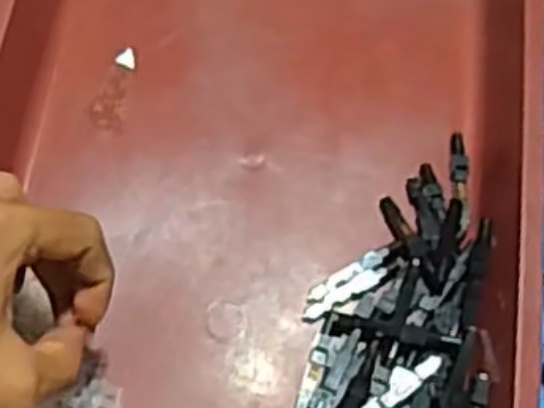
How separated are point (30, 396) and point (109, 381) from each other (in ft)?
0.326

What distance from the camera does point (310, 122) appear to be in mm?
510

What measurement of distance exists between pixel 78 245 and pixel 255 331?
120 millimetres

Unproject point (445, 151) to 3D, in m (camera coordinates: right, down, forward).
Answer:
(0.089, -0.027, 0.500)

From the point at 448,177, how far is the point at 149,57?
0.169 m

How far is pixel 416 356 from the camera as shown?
0.447 metres

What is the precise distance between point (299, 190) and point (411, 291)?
0.078m

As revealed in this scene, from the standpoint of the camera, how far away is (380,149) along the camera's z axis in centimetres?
50.2

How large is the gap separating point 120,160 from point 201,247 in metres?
0.062

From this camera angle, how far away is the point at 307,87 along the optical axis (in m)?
0.519

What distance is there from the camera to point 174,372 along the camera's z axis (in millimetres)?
453

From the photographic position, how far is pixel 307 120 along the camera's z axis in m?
0.511

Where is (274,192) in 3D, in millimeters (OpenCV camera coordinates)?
(1, -6, 494)

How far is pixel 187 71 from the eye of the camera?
1.702 feet

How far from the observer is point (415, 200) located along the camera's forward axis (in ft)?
1.597

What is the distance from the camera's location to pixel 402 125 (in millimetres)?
508

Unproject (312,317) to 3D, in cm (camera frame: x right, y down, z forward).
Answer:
(1.9, 5.4, 46.3)
